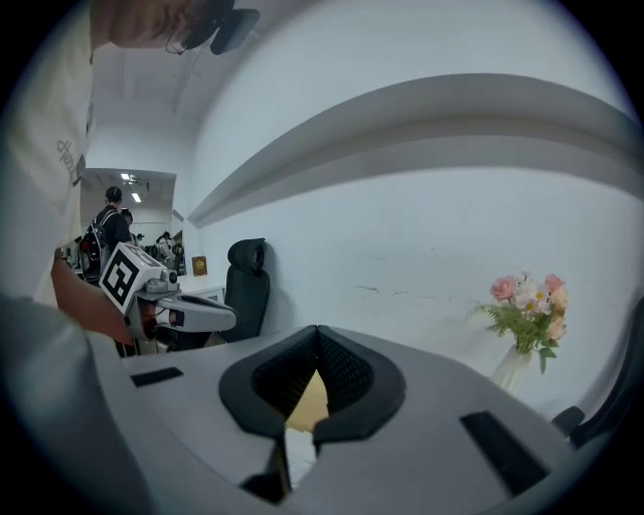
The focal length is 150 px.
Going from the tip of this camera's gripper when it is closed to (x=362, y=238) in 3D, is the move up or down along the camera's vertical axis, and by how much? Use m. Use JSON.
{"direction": "up", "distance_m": 0.097}

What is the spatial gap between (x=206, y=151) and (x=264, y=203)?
1.056 m

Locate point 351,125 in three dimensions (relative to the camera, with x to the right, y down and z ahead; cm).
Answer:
(9.2, -38.6, 37.6)

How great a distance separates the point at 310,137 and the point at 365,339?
57.2 centimetres

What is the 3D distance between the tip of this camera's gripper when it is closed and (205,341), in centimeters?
19.6

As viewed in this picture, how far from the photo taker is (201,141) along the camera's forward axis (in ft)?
4.198

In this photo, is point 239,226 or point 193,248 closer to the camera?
point 239,226

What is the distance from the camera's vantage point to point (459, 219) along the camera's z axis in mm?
302

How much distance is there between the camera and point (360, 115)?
1.082 feet

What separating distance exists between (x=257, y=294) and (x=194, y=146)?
8.493 ft

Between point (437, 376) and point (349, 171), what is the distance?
53.7 centimetres

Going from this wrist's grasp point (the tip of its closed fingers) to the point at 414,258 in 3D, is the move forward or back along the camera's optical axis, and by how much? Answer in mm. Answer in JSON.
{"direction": "forward", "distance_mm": 272}

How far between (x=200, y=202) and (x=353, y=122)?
1.341 meters

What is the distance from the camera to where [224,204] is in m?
1.109

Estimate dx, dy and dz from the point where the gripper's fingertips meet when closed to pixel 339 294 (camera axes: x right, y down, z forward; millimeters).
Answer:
(73, 94, 422)

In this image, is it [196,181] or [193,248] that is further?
[193,248]

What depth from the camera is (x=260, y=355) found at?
6.3 cm

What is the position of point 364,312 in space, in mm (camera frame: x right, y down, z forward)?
(145, 197, 475)

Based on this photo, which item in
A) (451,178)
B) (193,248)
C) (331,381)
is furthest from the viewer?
(193,248)

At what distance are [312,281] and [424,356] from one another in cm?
55.2

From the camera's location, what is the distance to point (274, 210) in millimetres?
712

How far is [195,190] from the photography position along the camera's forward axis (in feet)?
4.125

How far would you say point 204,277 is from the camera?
1489 millimetres

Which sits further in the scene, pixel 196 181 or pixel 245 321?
pixel 196 181

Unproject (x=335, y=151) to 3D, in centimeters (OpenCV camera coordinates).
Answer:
(5.2, -36.7, 48.9)

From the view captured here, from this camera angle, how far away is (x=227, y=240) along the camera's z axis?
1.099 meters

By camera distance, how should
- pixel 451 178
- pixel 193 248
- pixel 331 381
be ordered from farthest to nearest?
pixel 193 248, pixel 451 178, pixel 331 381
